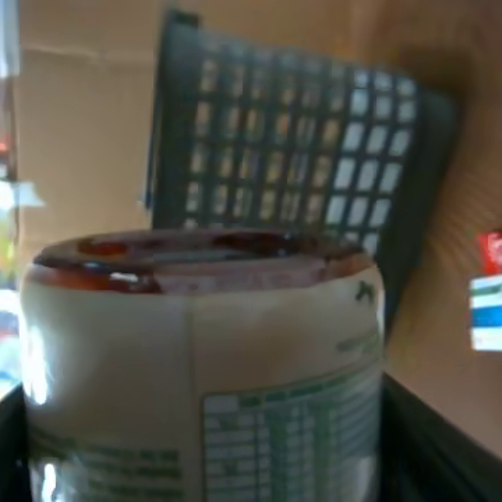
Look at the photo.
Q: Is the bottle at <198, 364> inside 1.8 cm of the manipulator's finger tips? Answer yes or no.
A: no
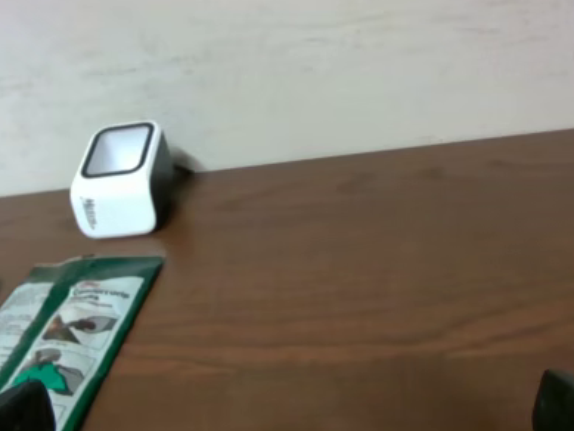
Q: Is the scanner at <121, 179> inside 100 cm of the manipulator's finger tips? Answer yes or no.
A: yes
